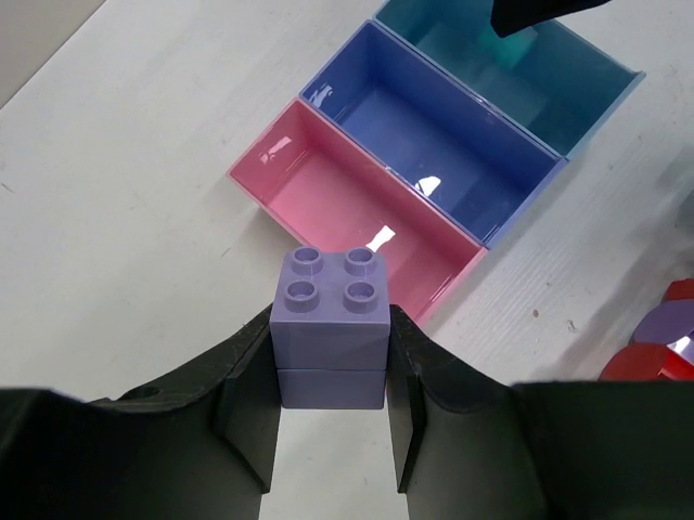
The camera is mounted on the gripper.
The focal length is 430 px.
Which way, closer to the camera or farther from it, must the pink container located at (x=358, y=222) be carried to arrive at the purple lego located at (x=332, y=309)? closer
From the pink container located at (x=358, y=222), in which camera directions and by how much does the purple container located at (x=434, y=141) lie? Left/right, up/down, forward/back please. right 6.2 cm, up 6.7 cm and forward 0.2 cm
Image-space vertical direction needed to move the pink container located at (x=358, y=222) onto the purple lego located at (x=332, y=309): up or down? down
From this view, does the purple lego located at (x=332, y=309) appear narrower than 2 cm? no
